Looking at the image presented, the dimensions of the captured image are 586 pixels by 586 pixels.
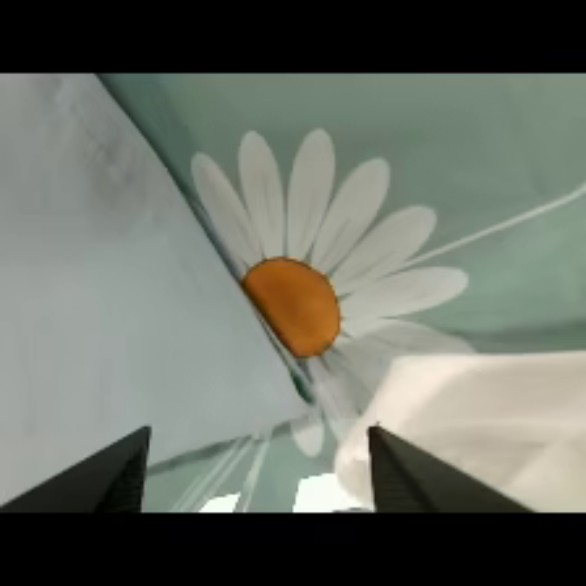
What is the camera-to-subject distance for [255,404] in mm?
235

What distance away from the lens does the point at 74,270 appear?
0.25m

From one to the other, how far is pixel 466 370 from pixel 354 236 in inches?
2.07

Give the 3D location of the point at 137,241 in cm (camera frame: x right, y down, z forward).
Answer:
(-4.4, -3.2, 22.6)

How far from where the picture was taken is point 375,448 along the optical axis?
0.19 meters

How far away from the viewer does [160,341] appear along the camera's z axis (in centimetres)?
24.3

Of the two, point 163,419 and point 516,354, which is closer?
point 516,354

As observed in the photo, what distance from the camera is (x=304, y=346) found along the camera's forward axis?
0.696ft

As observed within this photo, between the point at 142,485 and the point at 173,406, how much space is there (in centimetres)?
7.3

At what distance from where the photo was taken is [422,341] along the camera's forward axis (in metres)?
0.19

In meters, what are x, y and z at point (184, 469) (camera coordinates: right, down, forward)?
(-0.032, 0.065, 0.274)

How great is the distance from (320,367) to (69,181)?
118 mm

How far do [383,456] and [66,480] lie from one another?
0.294 feet

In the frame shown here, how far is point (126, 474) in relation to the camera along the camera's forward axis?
0.17 metres

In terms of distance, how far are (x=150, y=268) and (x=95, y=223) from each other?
2.8 centimetres

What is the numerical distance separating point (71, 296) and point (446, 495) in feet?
0.57

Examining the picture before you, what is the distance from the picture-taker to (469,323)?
18.2 cm

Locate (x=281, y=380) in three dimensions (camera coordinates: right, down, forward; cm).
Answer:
(1.0, 2.0, 22.4)

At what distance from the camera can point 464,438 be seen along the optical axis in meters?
0.18

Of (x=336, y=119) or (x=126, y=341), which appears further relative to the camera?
(x=126, y=341)
